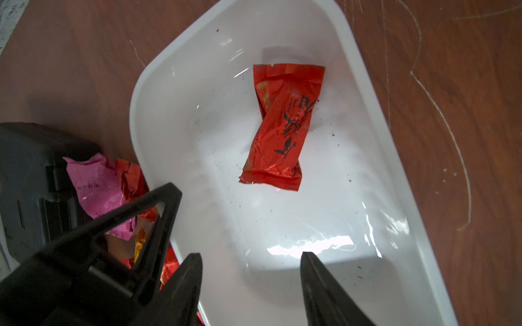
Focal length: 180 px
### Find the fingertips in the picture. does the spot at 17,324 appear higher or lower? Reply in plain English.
The spot at 17,324 is lower in the picture.

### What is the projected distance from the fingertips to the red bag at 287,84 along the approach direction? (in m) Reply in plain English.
The approach depth from the fingertips to the red bag at 287,84 is about 0.083 m.

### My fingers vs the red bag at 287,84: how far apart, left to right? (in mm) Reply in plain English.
Lining my fingers up with the red bag at 287,84 takes a sideways move of 24 mm right.

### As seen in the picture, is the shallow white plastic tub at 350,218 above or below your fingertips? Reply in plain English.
In the picture, the shallow white plastic tub at 350,218 is above the fingertips.

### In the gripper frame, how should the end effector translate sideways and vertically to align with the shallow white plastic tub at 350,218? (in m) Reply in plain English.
To center the shallow white plastic tub at 350,218 on the tool axis, the gripper moves 0.086 m right and 0.027 m down.

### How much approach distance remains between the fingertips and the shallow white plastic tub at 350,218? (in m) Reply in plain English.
Counting only the direction the gripper points, the shallow white plastic tub at 350,218 is ahead of the jaw tips by 0.062 m.

